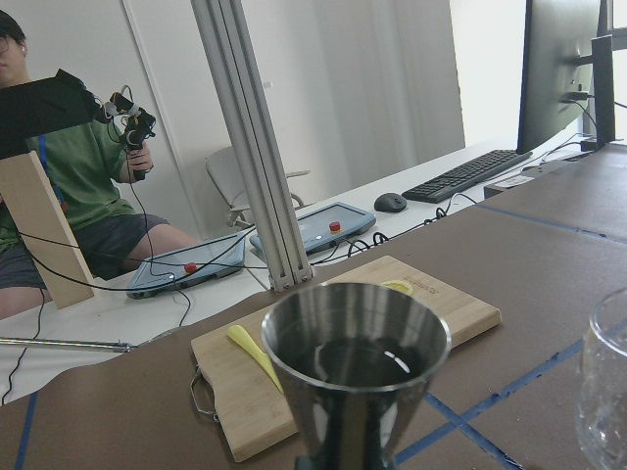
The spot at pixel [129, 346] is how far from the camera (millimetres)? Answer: Roughly 872 millimetres
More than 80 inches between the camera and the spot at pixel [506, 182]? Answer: Nope
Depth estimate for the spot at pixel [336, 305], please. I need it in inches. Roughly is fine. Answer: Roughly 7 inches
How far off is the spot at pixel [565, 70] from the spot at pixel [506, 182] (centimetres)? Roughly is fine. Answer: Roughly 30 centimetres
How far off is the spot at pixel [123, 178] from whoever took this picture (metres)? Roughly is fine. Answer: Roughly 1.61 metres
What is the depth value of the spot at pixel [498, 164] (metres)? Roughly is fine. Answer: Roughly 1.36 metres
